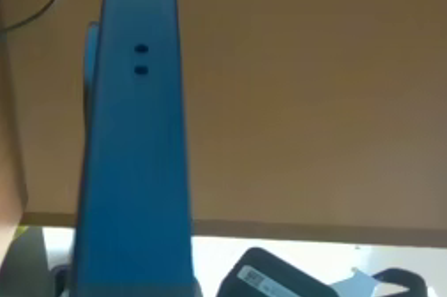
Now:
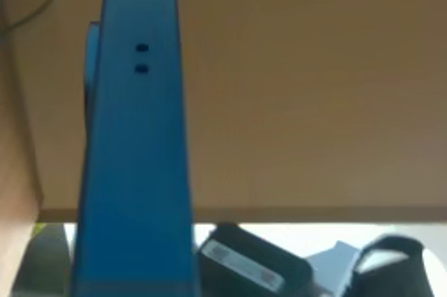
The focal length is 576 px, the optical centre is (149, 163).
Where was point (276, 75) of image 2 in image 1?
[264, 92]
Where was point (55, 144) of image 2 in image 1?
[43, 147]
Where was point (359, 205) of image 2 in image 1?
[337, 225]
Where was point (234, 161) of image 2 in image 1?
[218, 175]
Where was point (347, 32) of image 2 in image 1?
[334, 55]
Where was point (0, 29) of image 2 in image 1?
out of view
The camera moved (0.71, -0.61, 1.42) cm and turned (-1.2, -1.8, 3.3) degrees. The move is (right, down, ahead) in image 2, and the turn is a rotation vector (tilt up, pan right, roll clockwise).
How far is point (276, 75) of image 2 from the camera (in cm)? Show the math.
In image 1: (264, 92)
Lens distortion: small
Without the rotation = (264, 92) rotated by (1.2, 1.8, -3.3) degrees = (279, 72)
Parallax in x = 279 - 276 = 3 px, too small to triangulate
Estimated depth ≈ 86.4 cm
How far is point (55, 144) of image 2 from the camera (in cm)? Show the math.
In image 1: (43, 147)
Lens distortion: small
Without the rotation = (43, 147) rotated by (1.2, 1.8, -3.3) degrees = (60, 141)
Parallax in x = 60 - 55 = 5 px, too small to triangulate
Estimated depth ≈ 97.6 cm
